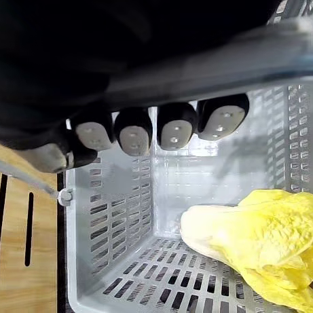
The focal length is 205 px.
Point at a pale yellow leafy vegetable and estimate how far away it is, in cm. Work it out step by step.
Pixel: (259, 239)
Opposite edges: (252, 290), (253, 190)
Size in pixels = sqrt((253 - 252)^2 + (290 - 190)^2) = 100 px
True size: about 11.2 cm
Distance = focal length * true size / size in pixels = 205 * 11.2 / 100 = 23.0 cm
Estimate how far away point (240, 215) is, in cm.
24.1
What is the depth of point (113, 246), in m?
0.264
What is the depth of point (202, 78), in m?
0.065
